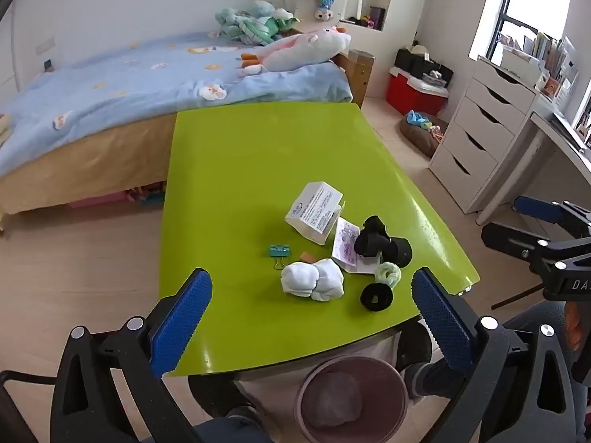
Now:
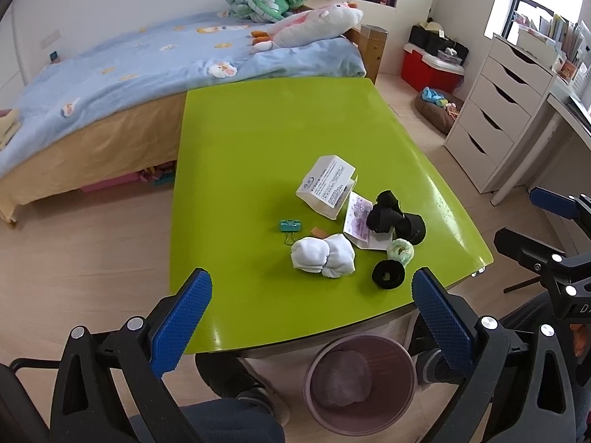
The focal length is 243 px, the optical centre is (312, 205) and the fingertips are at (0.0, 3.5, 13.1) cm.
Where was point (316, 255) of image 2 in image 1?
[306, 279]
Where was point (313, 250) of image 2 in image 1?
[303, 274]
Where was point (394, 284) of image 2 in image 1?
[382, 306]
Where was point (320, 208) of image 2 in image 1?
[309, 234]
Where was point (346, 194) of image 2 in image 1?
[334, 220]
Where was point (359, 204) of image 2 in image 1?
[347, 229]
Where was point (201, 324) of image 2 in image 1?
[196, 334]
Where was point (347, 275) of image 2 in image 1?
[336, 298]
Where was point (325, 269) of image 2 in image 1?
[314, 293]
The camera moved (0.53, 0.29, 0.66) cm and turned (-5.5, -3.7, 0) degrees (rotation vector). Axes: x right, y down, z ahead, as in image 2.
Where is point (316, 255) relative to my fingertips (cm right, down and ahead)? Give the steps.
Match in image 1: (306, 279)
Lens distortion: small
With the camera's turn undone = (306, 279) rotated by (5.5, 3.7, 0) degrees = (322, 254)
Disparity in x = 322 − 316 = 6 px, too small to triangulate
Depth ≈ 25.1 cm
Right of the camera = (x − centre x) × depth / focal length = (316 − 312) × 25.1 / 243 = 0.4 cm
Down from the camera = (y − centre y) × depth / focal length = (255 − 205) × 25.1 / 243 = 5.2 cm
From the fingertips = (right, down, depth) − fingertips = (0.4, 5.2, 25.1) − (0.0, 3.5, 13.1) = (0.4, 1.7, 12.0) cm
Would the fingertips close on that exact spot? no
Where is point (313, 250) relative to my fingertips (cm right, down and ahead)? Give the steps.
Match in image 1: (303, 274)
Lens distortion: small
With the camera's turn undone = (303, 274) rotated by (5.5, 3.7, 0) degrees = (319, 249)
Disparity in x = 319 − 313 = 6 px, too small to triangulate
Depth ≈ 25.1 cm
Right of the camera = (x − centre x) × depth / focal length = (313 − 312) × 25.1 / 243 = 0.1 cm
Down from the camera = (y − centre y) × depth / focal length = (250 − 205) × 25.1 / 243 = 4.6 cm
From the fingertips = (right, down, depth) − fingertips = (0.1, 4.6, 25.1) − (0.0, 3.5, 13.1) = (0.1, 1.1, 12.0) cm
Would the fingertips close on that exact spot? no
